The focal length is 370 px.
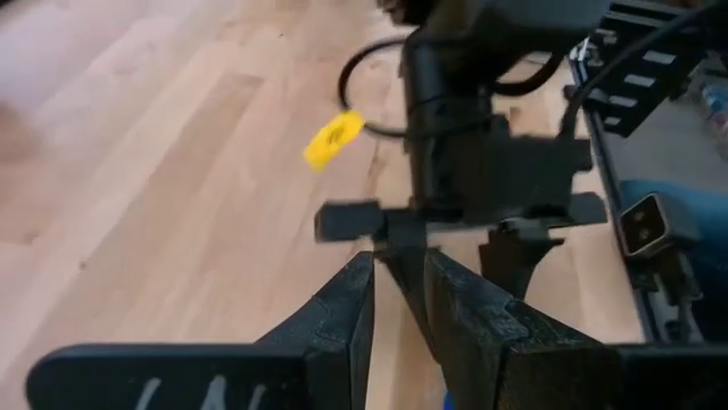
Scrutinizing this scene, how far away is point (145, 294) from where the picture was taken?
0.846 feet

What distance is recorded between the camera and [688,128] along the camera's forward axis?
5.442 feet

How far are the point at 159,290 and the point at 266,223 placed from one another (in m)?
0.090

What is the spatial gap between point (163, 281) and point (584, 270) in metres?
0.331

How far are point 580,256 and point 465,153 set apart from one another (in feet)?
0.641

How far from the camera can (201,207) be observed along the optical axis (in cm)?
30.5

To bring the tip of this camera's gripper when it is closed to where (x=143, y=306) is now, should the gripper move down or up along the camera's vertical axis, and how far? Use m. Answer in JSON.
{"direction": "down", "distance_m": 0.049}

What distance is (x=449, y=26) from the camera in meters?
0.172

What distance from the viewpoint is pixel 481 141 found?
6.72 inches

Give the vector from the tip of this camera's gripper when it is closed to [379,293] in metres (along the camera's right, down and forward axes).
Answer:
(-0.001, 0.044, 0.166)

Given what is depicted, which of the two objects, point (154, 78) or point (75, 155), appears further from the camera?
point (154, 78)

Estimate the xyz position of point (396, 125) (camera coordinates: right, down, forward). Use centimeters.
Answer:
(3.1, -8.7, 38.9)

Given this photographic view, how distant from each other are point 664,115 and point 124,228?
2.167m

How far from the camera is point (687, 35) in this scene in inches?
21.52

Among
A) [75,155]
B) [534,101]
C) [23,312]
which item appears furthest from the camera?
[534,101]

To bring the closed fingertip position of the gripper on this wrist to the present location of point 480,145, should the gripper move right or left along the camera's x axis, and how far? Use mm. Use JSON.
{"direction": "right", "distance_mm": 43}

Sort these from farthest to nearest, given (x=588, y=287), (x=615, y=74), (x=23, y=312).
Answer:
1. (x=615, y=74)
2. (x=588, y=287)
3. (x=23, y=312)

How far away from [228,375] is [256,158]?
327 mm

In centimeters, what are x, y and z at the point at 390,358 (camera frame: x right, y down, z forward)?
(1.6, 10.1, 24.9)

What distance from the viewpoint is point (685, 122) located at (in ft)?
5.515

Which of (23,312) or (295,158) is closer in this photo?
(23,312)

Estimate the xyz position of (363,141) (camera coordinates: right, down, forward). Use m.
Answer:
(-0.004, -0.067, 0.370)

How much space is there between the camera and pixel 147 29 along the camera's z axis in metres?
0.453

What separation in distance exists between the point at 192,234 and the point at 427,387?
0.208 meters

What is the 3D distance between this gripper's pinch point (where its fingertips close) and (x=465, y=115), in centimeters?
13.0

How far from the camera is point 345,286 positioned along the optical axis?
81 mm
